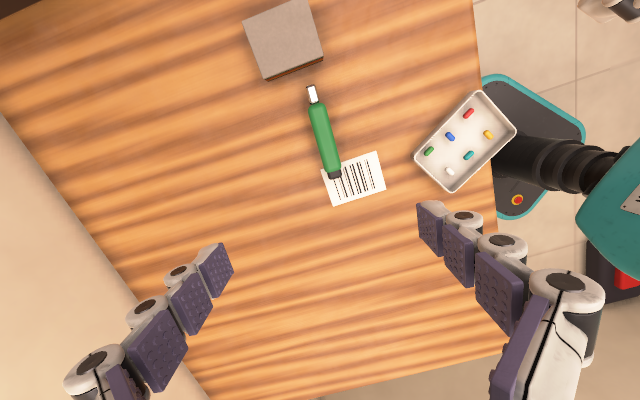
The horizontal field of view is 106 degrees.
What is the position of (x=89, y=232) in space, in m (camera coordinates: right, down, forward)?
(-0.476, 0.067, 0.503)

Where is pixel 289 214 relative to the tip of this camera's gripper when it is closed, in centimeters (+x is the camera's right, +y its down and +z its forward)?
(-6.2, 0.6, 34.5)

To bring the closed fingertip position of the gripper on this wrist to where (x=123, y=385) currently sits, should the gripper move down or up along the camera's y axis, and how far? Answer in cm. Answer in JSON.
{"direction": "down", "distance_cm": 2.8}

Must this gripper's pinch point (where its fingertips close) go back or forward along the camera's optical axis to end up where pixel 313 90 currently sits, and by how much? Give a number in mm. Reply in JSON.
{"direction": "forward", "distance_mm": 247}

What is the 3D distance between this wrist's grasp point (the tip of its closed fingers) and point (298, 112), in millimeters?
335

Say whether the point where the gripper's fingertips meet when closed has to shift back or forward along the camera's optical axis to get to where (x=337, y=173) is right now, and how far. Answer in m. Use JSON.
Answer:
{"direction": "forward", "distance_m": 0.285}

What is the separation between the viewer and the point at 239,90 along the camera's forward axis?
1.367 ft

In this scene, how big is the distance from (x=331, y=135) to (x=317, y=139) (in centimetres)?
2.5

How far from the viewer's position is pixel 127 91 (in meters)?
0.416

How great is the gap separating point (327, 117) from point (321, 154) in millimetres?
62

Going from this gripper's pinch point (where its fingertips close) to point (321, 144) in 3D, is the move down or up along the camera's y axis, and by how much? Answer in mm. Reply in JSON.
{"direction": "up", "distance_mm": 118}

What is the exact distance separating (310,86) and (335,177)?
0.510 ft

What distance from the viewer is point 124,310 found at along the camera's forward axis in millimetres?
523

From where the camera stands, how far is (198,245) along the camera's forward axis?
514 millimetres

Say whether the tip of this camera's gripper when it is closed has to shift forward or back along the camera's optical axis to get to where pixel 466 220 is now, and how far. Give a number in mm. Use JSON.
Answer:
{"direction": "back", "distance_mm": 39}

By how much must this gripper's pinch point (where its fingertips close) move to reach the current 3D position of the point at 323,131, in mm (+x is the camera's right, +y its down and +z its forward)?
(6, -138, 260)

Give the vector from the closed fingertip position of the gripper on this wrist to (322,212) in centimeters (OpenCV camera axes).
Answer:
(0.5, 0.2, 34.4)

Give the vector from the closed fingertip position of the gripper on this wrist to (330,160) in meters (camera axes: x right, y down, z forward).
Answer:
(0.018, -0.092, 0.275)

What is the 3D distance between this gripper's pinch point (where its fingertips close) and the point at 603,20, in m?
0.247

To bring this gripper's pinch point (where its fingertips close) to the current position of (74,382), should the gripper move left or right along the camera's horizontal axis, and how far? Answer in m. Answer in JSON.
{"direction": "left", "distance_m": 0.073}
